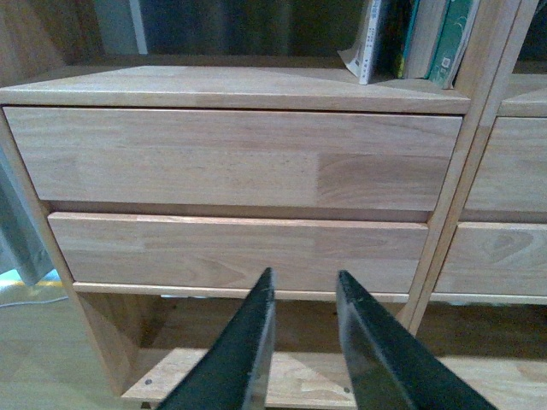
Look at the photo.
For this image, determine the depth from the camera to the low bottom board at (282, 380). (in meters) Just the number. 0.767
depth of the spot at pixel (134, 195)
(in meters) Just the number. 0.462
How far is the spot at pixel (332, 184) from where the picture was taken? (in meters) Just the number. 0.439
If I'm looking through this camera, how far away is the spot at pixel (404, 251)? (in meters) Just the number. 0.495
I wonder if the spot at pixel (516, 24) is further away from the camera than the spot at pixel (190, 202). no
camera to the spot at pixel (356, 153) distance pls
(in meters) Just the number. 0.415
